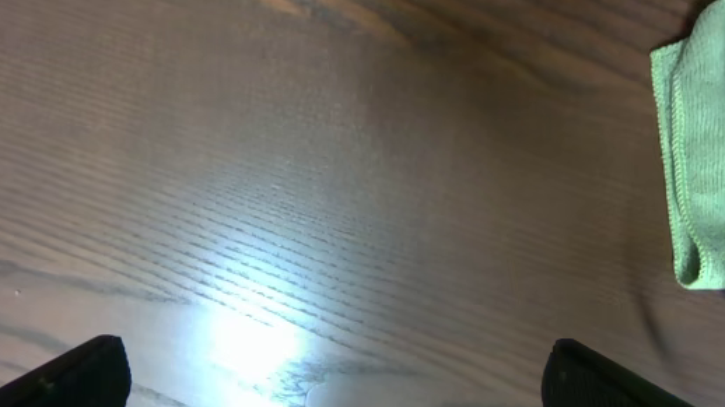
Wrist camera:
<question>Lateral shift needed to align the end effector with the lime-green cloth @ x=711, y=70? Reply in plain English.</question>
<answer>0.199 metres to the right to line up with the lime-green cloth @ x=711, y=70.</answer>
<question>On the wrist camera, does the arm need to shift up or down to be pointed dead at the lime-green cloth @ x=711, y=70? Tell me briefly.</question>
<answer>In the picture, up.</answer>
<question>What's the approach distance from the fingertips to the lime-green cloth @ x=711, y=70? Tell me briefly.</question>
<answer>The lime-green cloth @ x=711, y=70: 0.170 metres.</answer>
